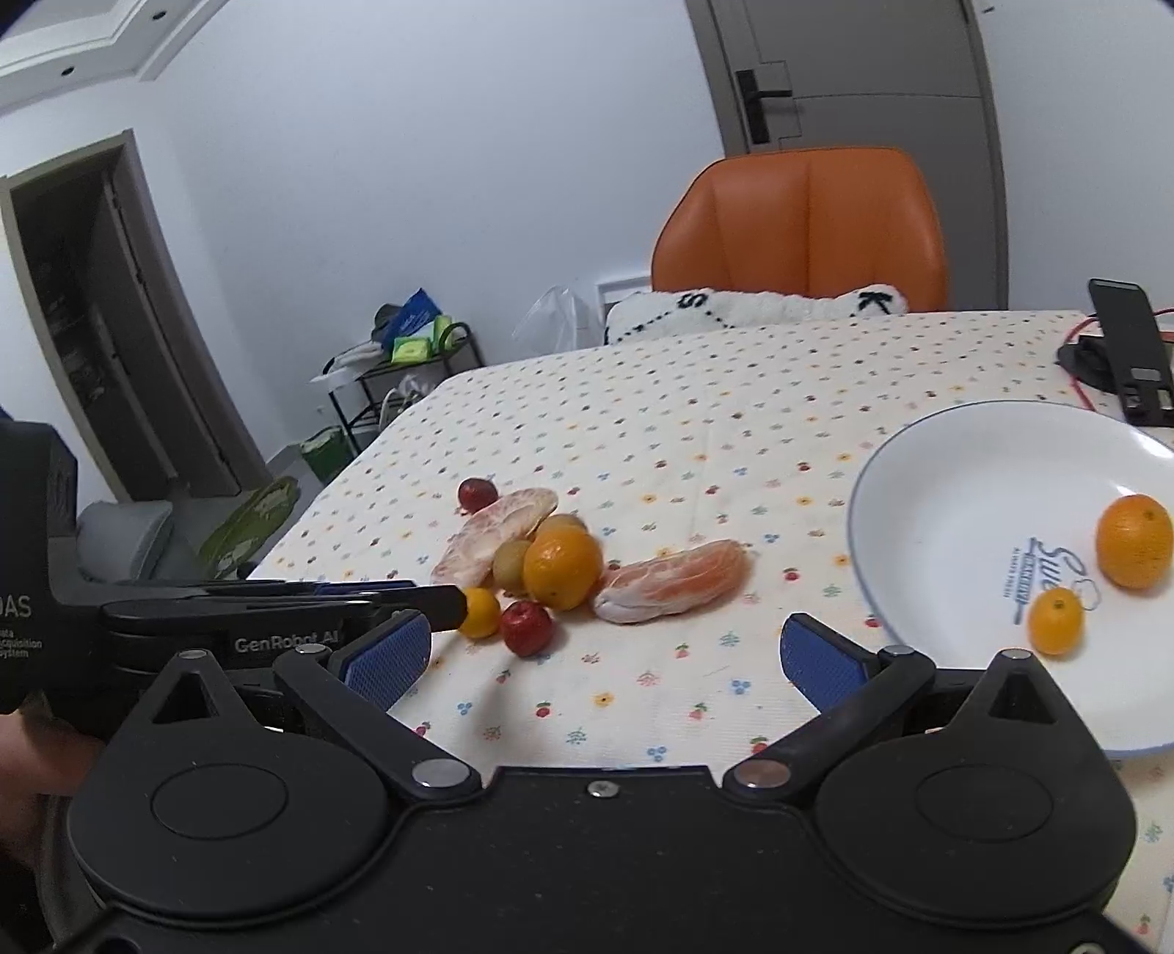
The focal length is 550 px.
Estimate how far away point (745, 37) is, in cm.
113.5
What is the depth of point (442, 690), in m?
0.231
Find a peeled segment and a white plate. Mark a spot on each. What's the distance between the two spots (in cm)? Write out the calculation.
Peeled segment: at (682, 581), depth ≈ 22.7 cm
White plate: at (980, 505), depth ≈ 22.2 cm
Gap across the image ≈ 15.4 cm
Depth gap = 22.7 − 22.2 = 0.5 cm
Total distance = √(gap across the image² + depth gap²) = √(15.4² + 0.5²) = 15.4 cm
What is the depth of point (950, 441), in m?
0.235
